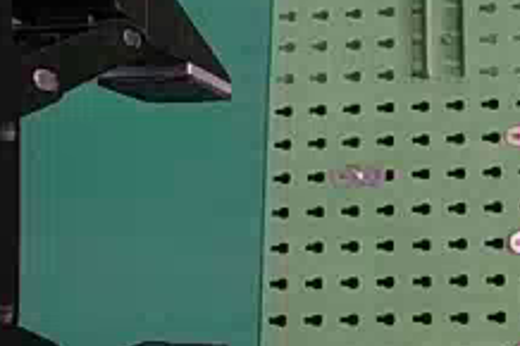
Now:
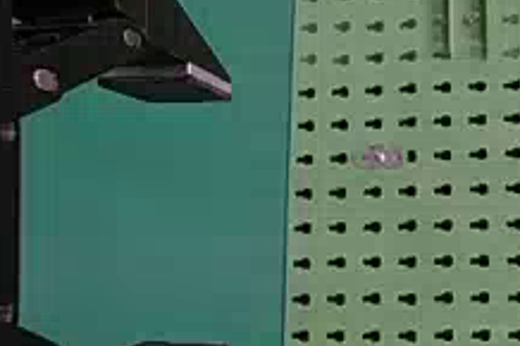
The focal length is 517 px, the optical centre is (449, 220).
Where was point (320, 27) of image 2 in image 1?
[298, 46]
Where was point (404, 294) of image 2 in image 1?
[382, 315]
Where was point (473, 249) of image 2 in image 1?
[452, 269]
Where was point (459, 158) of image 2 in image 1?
[437, 177]
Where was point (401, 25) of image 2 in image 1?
[379, 44]
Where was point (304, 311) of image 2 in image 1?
[280, 332]
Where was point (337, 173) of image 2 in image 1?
[315, 192]
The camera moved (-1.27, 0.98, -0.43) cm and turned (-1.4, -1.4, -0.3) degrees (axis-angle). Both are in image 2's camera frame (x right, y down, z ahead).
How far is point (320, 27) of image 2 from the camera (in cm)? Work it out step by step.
Same point in image 1: (298, 46)
Lens distortion: small
Corrected for the turn = (298, 46) rotated by (1.4, 1.4, 0.3) degrees = (311, 32)
Shift in x = 311 − 320 = -9 px, too small to triangulate
Depth ≈ 80.0 cm
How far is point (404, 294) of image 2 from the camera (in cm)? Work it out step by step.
Same point in image 1: (382, 315)
Lens distortion: small
Corrected for the turn = (382, 315) rotated by (1.4, 1.4, 0.3) degrees = (395, 301)
Shift in x = 395 − 404 = -9 px, too small to triangulate
Depth ≈ 74.2 cm
